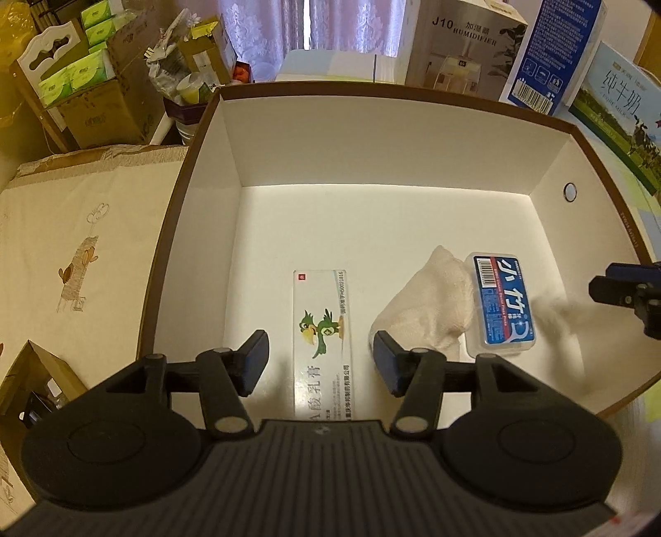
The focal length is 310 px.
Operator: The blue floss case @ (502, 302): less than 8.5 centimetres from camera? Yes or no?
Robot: no
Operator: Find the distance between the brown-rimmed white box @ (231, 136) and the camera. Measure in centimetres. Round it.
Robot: 23 centimetres
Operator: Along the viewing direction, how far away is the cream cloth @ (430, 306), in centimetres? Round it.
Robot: 18 centimetres
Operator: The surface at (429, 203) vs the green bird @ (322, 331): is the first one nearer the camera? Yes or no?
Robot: no
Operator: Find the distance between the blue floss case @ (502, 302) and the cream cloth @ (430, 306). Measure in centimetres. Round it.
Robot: 8 centimetres
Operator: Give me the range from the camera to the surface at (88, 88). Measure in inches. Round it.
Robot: 21 inches
